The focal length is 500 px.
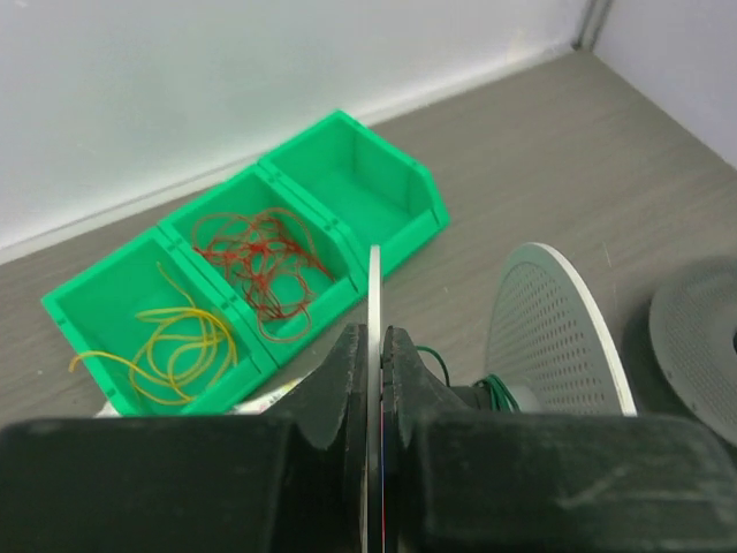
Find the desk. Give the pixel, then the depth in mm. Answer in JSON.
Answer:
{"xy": [584, 150], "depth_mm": 644}

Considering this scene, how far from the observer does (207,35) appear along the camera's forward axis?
52.3 cm

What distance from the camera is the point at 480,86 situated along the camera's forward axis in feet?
2.355

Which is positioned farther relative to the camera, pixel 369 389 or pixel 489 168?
pixel 489 168

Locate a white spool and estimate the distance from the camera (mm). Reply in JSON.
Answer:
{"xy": [555, 334], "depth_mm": 165}

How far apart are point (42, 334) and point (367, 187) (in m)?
0.389

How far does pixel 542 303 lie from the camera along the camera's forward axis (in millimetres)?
176

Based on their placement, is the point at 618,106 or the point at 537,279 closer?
the point at 537,279

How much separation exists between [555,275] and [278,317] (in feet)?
1.238

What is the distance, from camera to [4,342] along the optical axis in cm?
51.6

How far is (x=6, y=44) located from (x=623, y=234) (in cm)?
65.1

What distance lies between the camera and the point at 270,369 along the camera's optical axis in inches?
18.01

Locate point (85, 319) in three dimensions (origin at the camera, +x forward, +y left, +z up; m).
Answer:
(0.477, 0.269, -0.041)

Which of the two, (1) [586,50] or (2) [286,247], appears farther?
(1) [586,50]

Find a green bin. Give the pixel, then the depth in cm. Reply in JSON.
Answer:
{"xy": [411, 230], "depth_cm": 52.4}

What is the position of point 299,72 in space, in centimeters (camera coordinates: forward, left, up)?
(60.6, 8.3, 24.8)

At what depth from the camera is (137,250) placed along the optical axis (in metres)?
0.483

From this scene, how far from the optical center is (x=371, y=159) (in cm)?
57.3

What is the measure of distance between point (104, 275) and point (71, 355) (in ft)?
0.330

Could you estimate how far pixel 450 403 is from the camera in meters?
0.086
